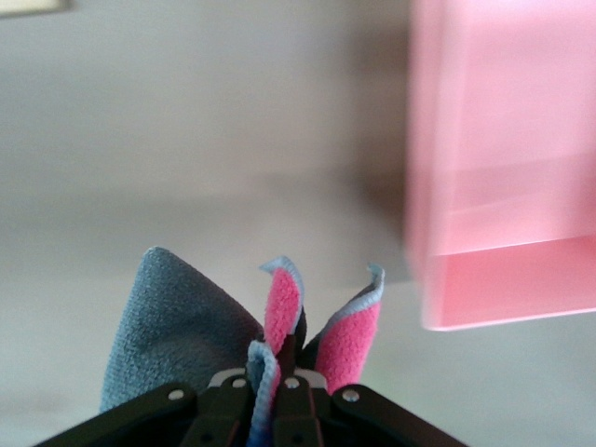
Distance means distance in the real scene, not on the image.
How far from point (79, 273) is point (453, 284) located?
428 mm

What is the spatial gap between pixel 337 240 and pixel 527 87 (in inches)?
9.28

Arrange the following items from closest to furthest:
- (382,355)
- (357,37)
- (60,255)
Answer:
(357,37) → (60,255) → (382,355)

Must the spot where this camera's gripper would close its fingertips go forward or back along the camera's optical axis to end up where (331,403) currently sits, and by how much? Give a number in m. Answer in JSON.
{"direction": "back", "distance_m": 0.053}

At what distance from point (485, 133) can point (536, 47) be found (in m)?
0.08

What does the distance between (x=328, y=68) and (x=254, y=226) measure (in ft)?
0.59

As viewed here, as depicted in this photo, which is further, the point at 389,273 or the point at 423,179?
the point at 389,273

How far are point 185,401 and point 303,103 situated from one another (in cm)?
27.7

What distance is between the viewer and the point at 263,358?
131 millimetres

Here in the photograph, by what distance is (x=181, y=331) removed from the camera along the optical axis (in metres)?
0.16

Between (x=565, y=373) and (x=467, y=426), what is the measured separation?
0.633 ft

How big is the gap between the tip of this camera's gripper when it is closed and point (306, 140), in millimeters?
231

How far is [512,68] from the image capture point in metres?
0.32

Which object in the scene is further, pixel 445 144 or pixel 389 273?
pixel 389 273

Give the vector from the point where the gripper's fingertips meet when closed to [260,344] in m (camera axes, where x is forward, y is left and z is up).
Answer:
(-0.025, 0.005, 0.014)

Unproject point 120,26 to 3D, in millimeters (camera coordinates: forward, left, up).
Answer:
(287, 145, 160)

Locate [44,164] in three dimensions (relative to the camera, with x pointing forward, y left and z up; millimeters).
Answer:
(347, 249, 59)

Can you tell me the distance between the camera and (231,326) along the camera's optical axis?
169mm

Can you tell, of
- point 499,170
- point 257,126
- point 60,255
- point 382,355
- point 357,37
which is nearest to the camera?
point 357,37

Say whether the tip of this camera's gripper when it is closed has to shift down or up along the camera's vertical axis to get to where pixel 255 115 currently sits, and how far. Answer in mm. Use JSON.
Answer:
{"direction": "up", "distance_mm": 161}

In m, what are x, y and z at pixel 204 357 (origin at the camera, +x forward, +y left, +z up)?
(0.156, 0.042, -0.057)

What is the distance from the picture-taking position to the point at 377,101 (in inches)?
12.95

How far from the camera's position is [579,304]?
352 mm

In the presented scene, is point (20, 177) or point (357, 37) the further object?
point (20, 177)

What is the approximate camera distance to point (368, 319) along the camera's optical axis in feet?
0.50

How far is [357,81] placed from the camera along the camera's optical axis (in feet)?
1.04

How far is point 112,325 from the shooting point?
1.541 ft
